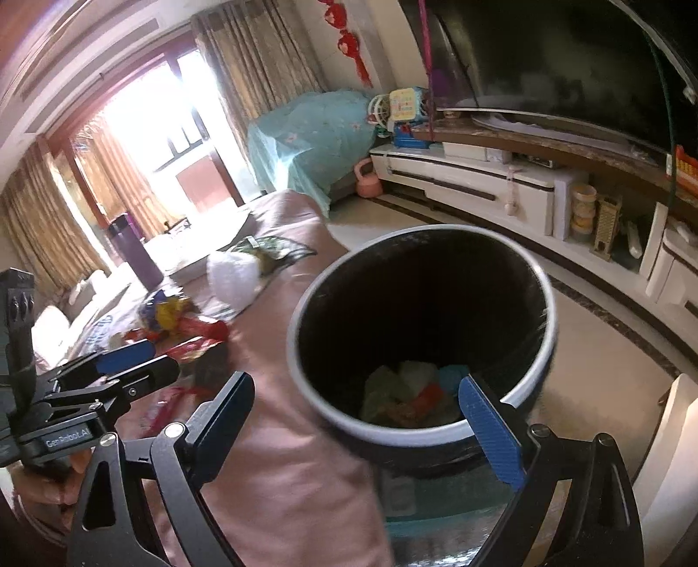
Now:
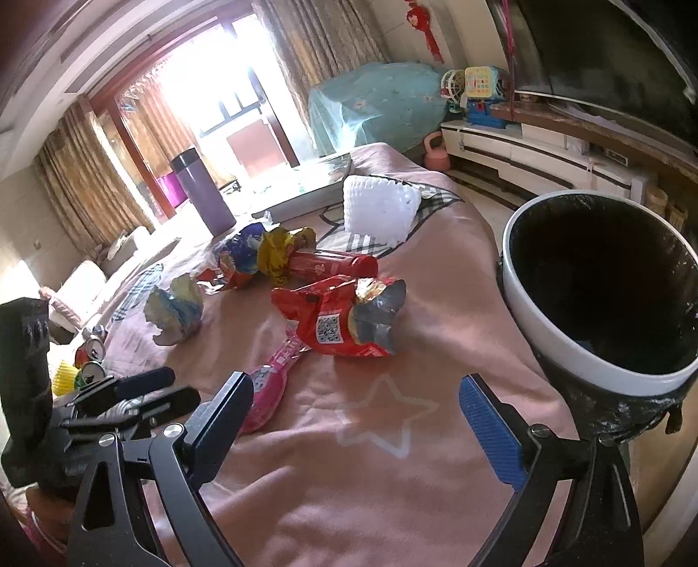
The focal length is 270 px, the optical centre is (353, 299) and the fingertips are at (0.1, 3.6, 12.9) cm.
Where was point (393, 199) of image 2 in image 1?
[236, 272]
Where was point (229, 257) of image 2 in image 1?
[145, 320]
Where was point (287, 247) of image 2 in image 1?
[177, 313]
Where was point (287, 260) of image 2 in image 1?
[177, 322]
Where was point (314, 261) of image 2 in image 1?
[189, 325]
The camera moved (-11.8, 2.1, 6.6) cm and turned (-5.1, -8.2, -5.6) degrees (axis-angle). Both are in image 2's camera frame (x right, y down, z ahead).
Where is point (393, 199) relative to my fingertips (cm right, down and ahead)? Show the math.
In image 1: (236, 272)
Lens distortion: too large to triangulate
Depth by eye ≈ 21.2 cm
Right of the camera ≈ 3.3 cm
Down from the camera ≈ -8.4 cm
Offset = (right, down, depth) - fingertips = (3.3, -8.4, 21.2) - (0.1, 3.6, 12.9) = (3.2, -12.0, 8.3) cm
If I closed now, would that point be between the fingertips? no
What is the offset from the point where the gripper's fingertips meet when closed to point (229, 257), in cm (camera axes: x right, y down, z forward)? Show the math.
In image 1: (145, 320)
Lens distortion: too large to triangulate
Depth by eye ≈ 28.0 cm
Right of the camera ≈ -14.2 cm
Down from the camera ≈ -4.8 cm
Offset = (right, down, depth) - fingertips = (-14.2, -4.8, 28.0) - (0.1, 3.6, 12.9) = (-14.3, -8.4, 15.1) cm
If I closed now, would that point be between the fingertips? no
